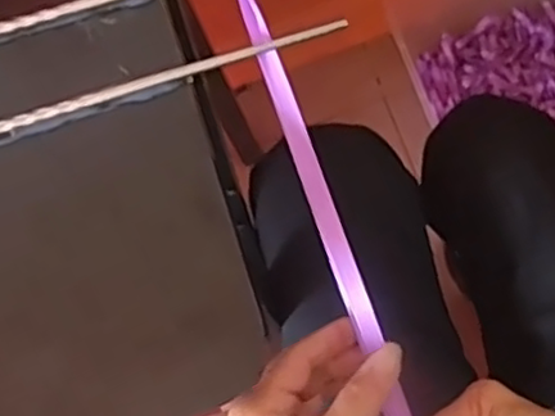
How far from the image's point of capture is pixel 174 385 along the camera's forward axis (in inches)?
13.19

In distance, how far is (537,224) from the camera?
55.4 centimetres

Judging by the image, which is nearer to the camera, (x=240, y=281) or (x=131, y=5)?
(x=240, y=281)

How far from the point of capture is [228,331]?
1.123 feet

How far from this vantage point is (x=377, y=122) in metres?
1.194

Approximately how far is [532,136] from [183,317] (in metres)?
0.385

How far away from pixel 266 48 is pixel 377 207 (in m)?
0.237

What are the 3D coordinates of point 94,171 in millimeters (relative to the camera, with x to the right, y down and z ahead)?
(-81, -16, 376)

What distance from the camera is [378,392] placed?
365 millimetres

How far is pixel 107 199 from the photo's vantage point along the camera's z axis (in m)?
0.371

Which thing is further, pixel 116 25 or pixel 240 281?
pixel 116 25

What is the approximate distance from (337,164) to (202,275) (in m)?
0.264

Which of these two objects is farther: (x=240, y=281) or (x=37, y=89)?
(x=37, y=89)

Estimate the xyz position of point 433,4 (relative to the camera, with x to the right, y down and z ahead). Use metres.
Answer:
(0.229, -0.295, 1.140)

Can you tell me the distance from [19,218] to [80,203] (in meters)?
0.028

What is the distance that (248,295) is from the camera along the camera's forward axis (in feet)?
1.139

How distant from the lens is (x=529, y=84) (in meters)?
1.100

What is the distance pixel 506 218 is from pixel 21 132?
348mm

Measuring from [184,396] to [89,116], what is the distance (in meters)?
0.141

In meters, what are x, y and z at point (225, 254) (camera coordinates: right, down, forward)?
(-0.022, 0.021, 0.352)

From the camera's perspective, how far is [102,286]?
35.5cm
